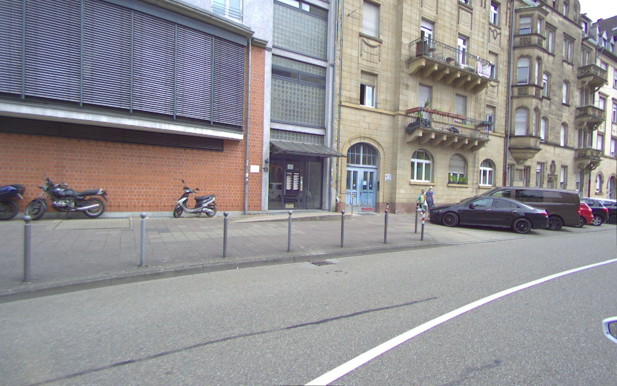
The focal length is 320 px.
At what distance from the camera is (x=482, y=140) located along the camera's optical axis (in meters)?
20.1

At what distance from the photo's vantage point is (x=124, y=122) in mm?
10536

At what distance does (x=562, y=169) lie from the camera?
94.8ft

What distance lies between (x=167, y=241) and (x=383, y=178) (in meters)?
12.8

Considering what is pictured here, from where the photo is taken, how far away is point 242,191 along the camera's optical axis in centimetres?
1362

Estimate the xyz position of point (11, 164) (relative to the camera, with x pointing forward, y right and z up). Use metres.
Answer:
(9.86, -9.33, 0.92)

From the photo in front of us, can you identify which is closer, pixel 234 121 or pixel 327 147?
pixel 234 121

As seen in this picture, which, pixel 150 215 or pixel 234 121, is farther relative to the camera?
pixel 234 121

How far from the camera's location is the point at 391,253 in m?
8.14

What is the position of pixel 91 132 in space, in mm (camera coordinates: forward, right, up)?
(10890, -7556, 2093)

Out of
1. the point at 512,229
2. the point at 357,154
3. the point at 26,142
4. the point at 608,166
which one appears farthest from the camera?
the point at 608,166

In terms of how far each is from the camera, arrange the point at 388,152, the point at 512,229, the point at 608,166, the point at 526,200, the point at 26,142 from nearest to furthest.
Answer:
the point at 26,142 → the point at 512,229 → the point at 526,200 → the point at 388,152 → the point at 608,166

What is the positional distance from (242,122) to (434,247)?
8.98m

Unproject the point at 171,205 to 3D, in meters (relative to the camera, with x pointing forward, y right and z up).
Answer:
(12.22, -5.39, -0.37)

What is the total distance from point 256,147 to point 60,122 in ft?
22.4

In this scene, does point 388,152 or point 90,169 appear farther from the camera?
point 388,152

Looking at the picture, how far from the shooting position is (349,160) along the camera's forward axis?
66.1ft

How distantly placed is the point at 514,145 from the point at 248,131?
67.0 feet

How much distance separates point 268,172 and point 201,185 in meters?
4.40

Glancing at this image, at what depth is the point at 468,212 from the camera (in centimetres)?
1387

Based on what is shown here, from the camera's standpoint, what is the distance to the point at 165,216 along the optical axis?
11213 mm

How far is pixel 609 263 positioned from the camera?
24.6ft

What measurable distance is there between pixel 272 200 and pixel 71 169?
858 cm
